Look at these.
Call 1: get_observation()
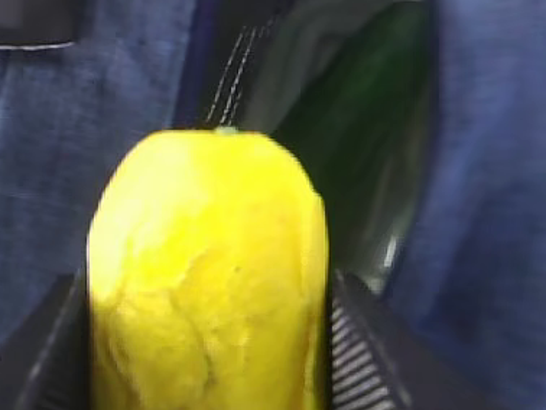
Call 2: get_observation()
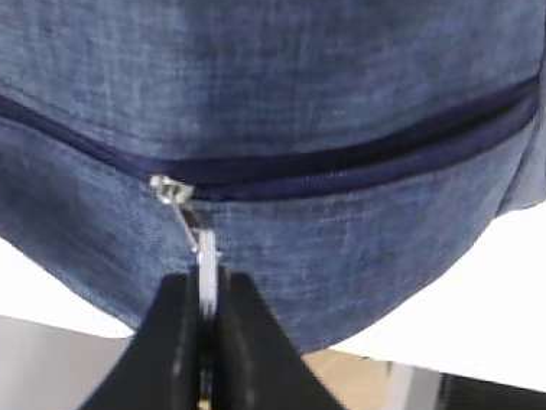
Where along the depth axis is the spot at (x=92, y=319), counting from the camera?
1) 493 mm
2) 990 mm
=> 1
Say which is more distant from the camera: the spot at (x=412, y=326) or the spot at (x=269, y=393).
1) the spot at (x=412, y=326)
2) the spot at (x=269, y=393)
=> 1
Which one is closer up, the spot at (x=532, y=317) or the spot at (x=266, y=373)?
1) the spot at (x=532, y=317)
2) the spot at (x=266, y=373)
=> 2
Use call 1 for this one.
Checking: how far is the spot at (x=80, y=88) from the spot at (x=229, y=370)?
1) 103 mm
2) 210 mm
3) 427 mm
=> 1
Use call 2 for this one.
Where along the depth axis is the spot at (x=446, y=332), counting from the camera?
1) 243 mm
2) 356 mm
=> 2
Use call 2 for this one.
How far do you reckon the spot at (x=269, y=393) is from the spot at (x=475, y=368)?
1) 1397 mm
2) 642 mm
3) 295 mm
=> 3
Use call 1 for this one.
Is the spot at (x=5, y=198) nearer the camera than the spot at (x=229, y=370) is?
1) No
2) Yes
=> 1
